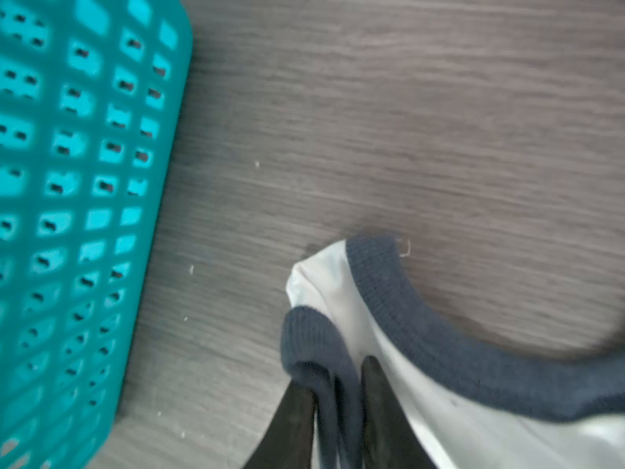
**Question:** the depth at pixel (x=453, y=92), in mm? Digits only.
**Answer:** 88

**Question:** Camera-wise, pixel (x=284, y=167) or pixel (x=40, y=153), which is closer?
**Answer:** pixel (x=40, y=153)

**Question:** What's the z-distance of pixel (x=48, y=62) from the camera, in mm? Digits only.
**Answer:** 71

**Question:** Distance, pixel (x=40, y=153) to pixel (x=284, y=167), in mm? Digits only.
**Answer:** 70

